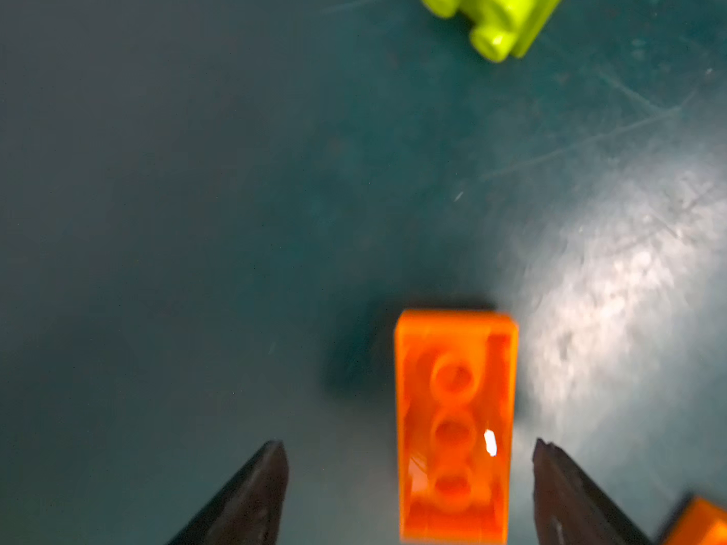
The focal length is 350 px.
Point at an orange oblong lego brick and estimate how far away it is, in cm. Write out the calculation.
Pixel: (455, 426)
Edges: (397, 425), (512, 431)
Apparent size = sqrt((512 - 397)^2 + (431 - 425)^2) = 115 px
Physical size: about 3.1 cm
Depth = focal length * physical size / apparent size = 350 * 3.1 / 115 = 9.4 cm
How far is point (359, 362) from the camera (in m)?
0.11
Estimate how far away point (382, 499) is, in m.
0.12
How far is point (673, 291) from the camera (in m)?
0.10
